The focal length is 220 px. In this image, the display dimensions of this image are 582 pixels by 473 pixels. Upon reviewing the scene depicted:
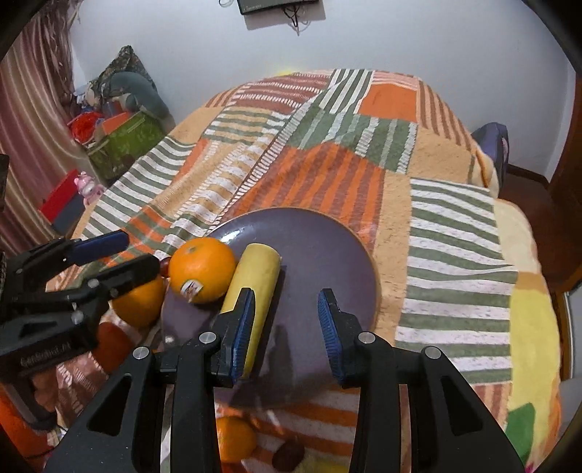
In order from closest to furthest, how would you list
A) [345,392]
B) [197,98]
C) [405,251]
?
[345,392] → [405,251] → [197,98]

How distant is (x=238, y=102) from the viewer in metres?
0.42

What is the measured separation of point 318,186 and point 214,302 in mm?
181

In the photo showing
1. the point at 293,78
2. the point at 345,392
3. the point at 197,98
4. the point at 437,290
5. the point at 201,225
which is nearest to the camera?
the point at 345,392

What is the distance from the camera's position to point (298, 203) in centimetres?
25.6

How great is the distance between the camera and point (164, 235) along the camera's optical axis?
280mm

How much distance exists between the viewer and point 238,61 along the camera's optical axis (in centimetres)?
96.3

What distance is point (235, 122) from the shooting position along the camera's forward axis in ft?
1.32

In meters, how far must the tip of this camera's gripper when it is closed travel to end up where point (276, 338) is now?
0.05

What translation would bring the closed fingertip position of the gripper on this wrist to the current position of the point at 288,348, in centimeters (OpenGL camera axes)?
(0.2, -4.4, -2.6)

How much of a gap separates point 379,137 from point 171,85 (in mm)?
1496

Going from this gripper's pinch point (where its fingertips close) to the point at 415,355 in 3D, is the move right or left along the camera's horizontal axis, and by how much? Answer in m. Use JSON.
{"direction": "right", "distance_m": 0.047}

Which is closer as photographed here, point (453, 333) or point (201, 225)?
point (453, 333)

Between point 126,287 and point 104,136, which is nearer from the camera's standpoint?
point 126,287

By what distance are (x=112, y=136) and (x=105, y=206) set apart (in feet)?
3.76

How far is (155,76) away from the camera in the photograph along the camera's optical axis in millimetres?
1034

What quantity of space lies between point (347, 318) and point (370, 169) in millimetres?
258

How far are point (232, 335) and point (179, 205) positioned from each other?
28.5 cm

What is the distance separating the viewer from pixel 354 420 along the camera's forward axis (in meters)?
0.11

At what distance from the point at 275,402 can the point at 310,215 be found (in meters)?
0.17

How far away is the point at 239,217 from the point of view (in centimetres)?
24.8

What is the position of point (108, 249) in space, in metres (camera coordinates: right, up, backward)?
(-0.143, -0.006, -0.143)

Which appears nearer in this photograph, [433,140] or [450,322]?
[450,322]

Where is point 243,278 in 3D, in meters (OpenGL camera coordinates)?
(-0.032, -0.029, -0.171)

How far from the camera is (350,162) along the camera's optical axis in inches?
11.76

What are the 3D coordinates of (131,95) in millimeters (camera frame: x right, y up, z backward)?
(-1009, 964, -991)

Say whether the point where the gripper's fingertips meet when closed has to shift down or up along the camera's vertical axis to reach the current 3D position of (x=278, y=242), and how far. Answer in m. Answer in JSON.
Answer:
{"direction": "up", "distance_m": 0.035}
